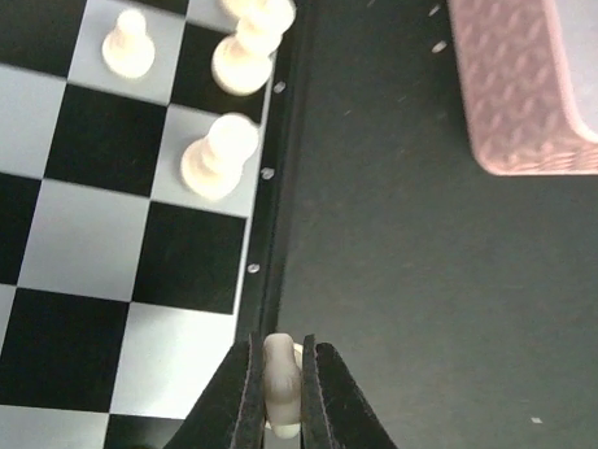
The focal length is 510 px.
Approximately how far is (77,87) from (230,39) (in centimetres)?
5.0

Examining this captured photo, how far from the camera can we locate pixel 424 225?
0.21 m

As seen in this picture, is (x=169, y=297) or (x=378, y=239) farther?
(x=378, y=239)

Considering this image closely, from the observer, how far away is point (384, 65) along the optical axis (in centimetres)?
21.1

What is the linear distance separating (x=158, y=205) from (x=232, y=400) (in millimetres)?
99

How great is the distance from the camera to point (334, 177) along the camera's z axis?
0.20 metres

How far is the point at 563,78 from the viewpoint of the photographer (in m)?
0.18

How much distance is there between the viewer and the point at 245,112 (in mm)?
170

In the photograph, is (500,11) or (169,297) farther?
(500,11)

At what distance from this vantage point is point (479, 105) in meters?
0.21

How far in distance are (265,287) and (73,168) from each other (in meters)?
0.07

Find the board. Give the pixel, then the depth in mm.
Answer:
(47,256), 144 mm

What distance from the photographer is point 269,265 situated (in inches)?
6.57

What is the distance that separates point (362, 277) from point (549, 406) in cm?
9.8

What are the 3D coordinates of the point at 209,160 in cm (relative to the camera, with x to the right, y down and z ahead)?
(-2.5, -1.8, 13.8)

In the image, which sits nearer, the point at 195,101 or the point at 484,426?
the point at 195,101

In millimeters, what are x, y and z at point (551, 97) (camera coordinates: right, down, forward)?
(90, -45, 180)

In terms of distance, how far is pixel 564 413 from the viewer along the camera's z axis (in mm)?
218
